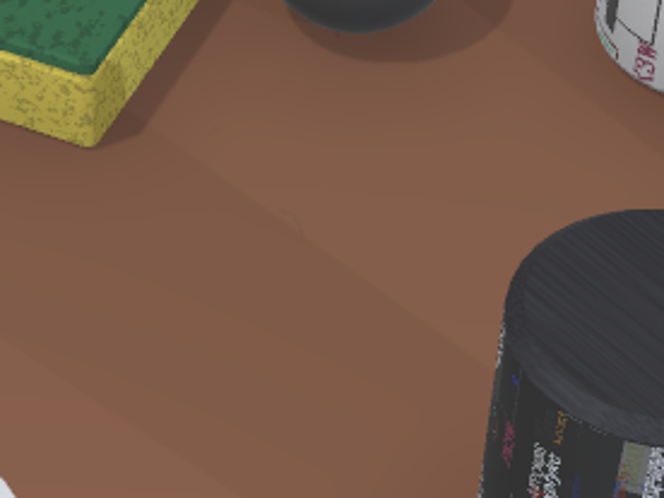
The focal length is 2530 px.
(1) What depth does the camera see the spot at (638, 463) at (mm)? No need to be exact.
Solution: That's 574 mm.
(2) Find the distance between the can at (643, 453) and the camera. Measure in mm. No need to be exact.
Solution: Maybe 571 mm.
(3) Between the spot at (133, 193) and the spot at (571, 390), which is nearer the lens?
Solution: The spot at (571, 390) is closer to the camera.
(4) Looking at this photo, what's the depth of the spot at (590, 313) (mm)? No need to be exact.
Solution: The camera is 589 mm from the spot at (590, 313).
(5) Tell me the distance from the viewpoint to the spot at (537, 479). Measure in mm. No need to be exact.
Solution: Close to 597 mm.
(6) From this vantage point, how far off is the spot at (660, 318) (mm)? No need to be exact.
Solution: Depth: 589 mm.
(7) What's the depth of the spot at (633, 487) in this frame (mm)? No need to be exact.
Solution: About 580 mm.
(8) What's the 3D distance the spot at (571, 390) to the can at (643, 453) (mm)? No need to be exact.
Solution: About 21 mm.
